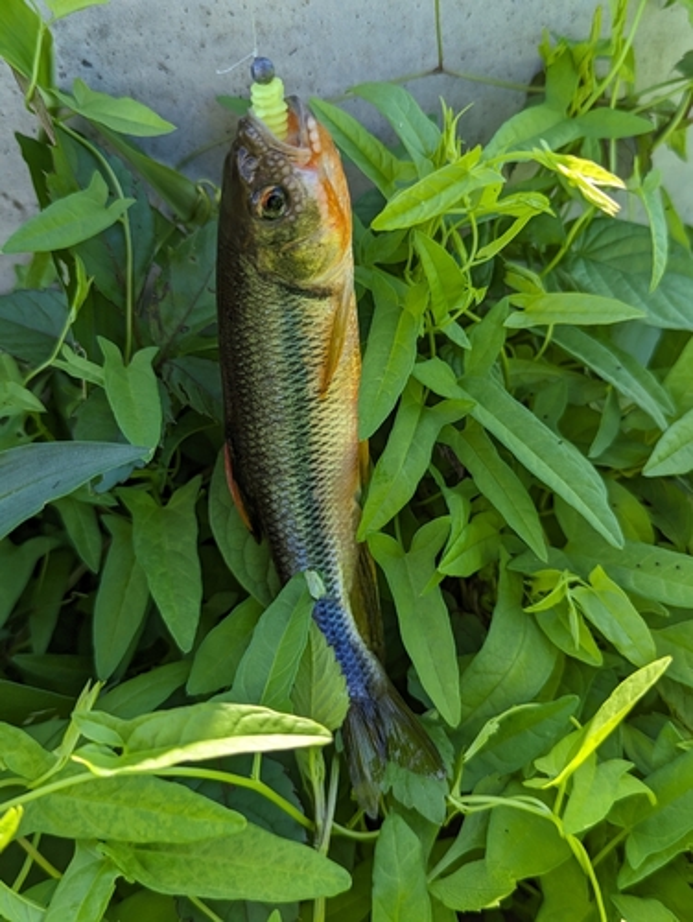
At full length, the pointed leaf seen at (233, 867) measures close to 2.3 inches.
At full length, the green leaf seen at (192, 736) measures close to 2.3 inches.
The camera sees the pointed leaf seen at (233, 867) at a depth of 10.4 inches.
